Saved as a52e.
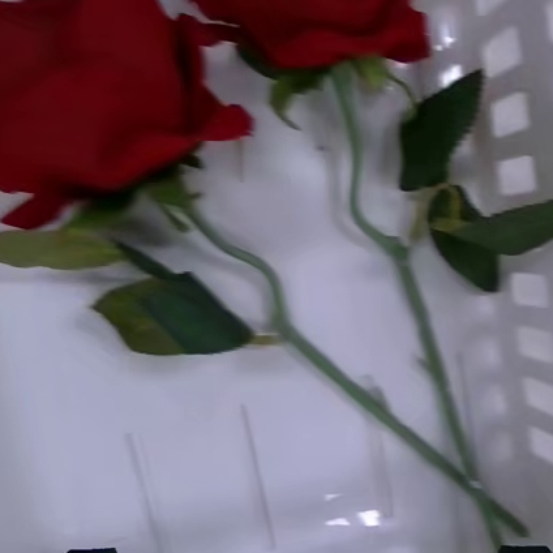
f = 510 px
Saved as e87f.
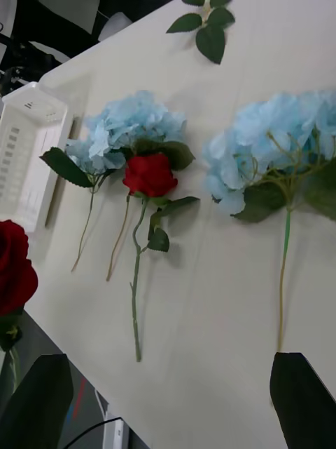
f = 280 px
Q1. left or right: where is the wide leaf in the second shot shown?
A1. left

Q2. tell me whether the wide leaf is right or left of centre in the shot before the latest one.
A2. right

